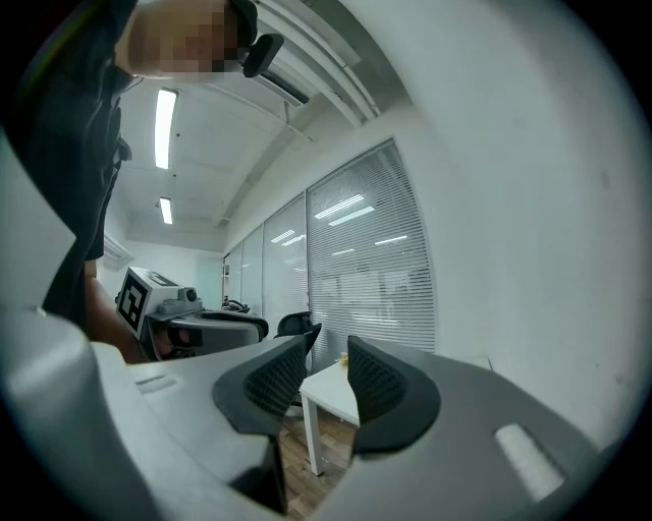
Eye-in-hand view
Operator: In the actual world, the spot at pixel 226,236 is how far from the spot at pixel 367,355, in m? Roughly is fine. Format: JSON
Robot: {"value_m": 5.7}
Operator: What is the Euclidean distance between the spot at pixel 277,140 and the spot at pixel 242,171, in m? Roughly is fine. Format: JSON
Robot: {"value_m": 1.1}
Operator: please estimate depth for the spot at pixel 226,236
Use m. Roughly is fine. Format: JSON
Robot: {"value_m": 4.6}
